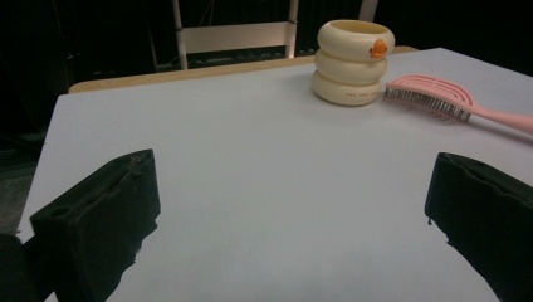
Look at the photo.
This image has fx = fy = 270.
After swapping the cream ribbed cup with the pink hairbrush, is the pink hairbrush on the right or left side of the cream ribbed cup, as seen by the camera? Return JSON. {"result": "left"}
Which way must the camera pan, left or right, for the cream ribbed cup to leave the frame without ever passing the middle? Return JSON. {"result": "left"}
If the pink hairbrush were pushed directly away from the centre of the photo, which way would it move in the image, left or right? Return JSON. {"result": "right"}
